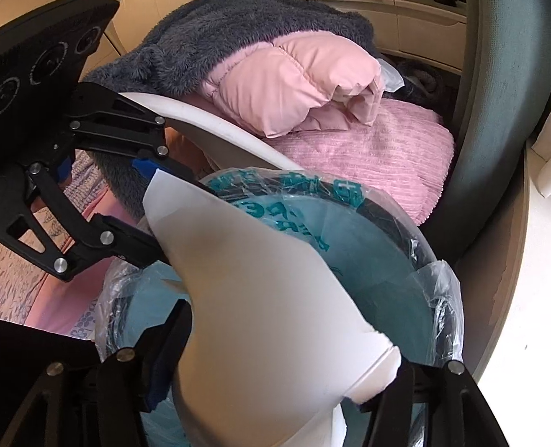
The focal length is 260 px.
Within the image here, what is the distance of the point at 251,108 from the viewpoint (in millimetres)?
259

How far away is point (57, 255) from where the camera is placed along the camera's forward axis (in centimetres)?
8.6

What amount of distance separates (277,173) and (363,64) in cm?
14.9

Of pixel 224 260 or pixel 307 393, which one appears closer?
pixel 307 393

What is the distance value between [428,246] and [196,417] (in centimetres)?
15.0

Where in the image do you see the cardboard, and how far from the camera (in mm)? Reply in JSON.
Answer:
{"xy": [256, 292], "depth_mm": 89}

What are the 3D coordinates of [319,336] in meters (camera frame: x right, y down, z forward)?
(0.015, 0.036, 0.076)

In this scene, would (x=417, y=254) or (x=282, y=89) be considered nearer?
(x=417, y=254)

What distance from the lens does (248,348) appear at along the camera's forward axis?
78 millimetres

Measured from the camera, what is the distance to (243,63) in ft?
0.820

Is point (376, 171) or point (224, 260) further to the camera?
point (376, 171)

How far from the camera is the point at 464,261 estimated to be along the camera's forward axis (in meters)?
0.587

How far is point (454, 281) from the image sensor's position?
0.127 metres

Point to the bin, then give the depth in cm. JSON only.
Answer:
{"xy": [402, 225], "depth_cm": 14.7}

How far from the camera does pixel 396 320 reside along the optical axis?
181mm

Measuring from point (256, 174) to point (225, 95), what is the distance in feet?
0.489

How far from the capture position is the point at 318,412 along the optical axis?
62mm

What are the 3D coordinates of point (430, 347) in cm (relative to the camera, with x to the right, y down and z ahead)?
(9.3, 7.0, 11.7)

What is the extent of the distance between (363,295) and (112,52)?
2.540 m
